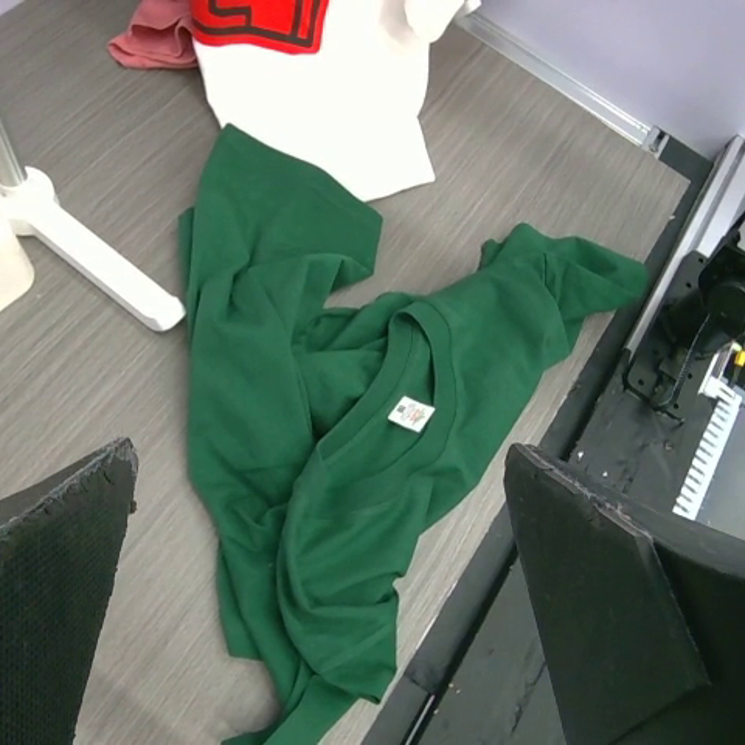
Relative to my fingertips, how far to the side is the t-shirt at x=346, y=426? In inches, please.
0.4 inches to the right
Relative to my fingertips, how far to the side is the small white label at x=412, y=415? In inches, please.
2.6 inches to the right
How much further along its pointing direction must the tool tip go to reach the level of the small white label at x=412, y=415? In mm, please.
216 millimeters
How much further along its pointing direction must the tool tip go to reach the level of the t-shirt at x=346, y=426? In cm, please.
20.1 centimeters
